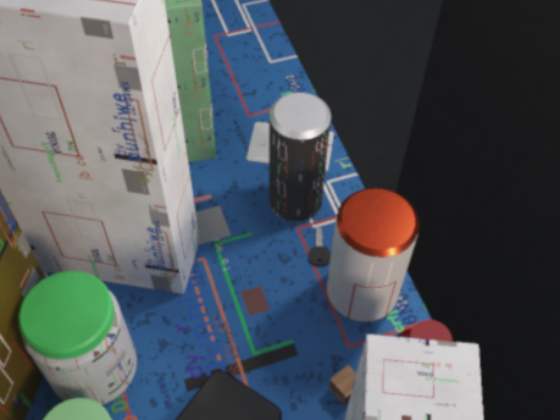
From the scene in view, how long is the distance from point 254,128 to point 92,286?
0.977 feet

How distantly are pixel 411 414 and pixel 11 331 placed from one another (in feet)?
1.012

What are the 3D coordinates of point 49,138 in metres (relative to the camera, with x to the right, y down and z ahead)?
(-0.160, -0.050, 0.508)

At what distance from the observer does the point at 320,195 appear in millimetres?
696

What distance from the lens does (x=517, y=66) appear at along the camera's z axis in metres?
0.993

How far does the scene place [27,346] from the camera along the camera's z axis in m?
0.540

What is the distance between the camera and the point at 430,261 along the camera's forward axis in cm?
149.3

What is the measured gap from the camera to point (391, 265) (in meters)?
0.571

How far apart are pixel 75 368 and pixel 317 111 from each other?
0.929 feet

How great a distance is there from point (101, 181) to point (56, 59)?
0.122 metres

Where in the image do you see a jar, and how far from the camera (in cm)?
(78, 337), 52.4 cm

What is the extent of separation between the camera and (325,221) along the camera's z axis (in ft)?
2.350

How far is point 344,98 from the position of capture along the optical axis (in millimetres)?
2097

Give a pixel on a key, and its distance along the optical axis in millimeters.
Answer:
[319, 252], 692 millimeters

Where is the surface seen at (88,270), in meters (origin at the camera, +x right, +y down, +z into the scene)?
(-0.174, 0.055, 0.663)

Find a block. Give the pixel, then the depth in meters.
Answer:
[343, 385], 0.600 meters

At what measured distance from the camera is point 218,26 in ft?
2.869
